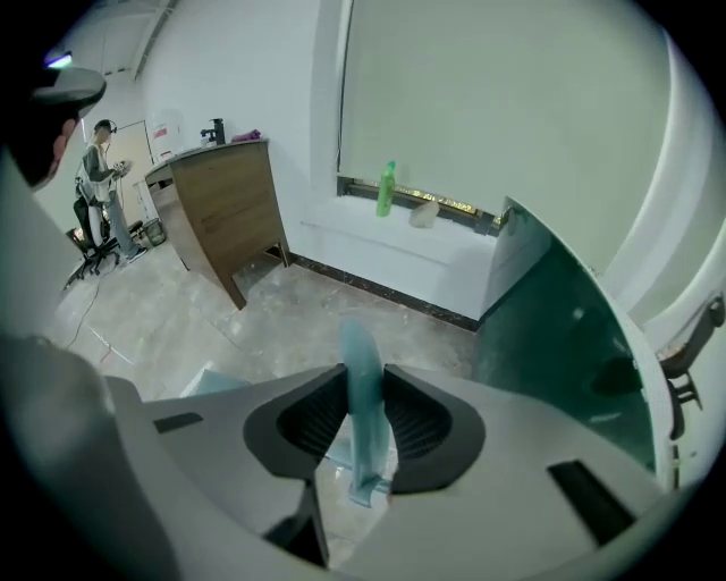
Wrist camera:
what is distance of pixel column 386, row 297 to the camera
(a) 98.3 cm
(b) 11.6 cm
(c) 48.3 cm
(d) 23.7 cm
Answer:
(a)
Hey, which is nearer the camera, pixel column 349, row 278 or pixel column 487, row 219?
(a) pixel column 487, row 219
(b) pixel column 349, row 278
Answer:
(a)
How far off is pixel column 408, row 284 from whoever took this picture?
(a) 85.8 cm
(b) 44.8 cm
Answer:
(a)
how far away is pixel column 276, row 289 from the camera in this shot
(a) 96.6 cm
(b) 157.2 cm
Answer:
(a)
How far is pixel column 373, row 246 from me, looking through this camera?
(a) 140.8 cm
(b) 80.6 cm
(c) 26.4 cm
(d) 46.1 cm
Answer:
(b)
